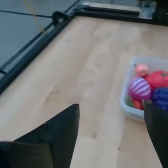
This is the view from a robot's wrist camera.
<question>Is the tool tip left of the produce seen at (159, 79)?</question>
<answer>yes</answer>
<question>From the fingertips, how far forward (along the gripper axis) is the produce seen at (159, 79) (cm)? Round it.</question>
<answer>23 centimeters</answer>
